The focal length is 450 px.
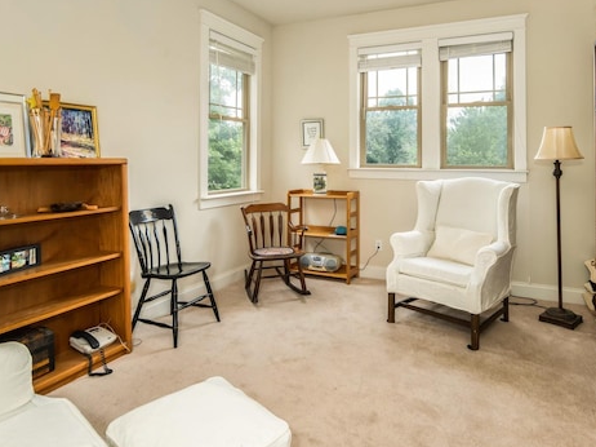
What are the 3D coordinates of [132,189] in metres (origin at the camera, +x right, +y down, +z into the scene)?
(-1.21, -0.25, 3.25)

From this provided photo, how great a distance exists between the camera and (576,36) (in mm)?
3821

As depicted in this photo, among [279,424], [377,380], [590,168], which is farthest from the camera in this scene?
[590,168]

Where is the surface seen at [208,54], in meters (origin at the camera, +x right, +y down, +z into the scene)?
(-0.79, -1.48, 3.96)

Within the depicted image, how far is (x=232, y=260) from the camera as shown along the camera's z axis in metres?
4.51

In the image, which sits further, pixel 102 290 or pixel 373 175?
pixel 373 175

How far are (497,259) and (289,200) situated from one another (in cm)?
225

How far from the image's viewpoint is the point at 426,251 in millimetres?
3603

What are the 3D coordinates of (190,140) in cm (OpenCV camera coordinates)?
(-92, -70, 381)

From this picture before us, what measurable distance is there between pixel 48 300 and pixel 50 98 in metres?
1.14

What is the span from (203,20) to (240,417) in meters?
3.45

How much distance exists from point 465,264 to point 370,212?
4.91 feet

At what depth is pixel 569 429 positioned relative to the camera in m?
2.04

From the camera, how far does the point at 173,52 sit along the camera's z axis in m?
3.60

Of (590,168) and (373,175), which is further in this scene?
(373,175)

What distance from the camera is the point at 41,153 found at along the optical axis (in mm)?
2325

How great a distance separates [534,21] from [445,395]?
3.32m

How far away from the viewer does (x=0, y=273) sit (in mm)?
2210

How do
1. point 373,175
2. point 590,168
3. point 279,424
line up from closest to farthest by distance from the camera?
point 279,424, point 590,168, point 373,175

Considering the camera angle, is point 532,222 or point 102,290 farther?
point 532,222

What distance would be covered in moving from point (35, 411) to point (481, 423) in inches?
72.6

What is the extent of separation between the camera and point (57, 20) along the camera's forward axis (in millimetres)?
2663

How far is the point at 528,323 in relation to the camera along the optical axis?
11.2 feet
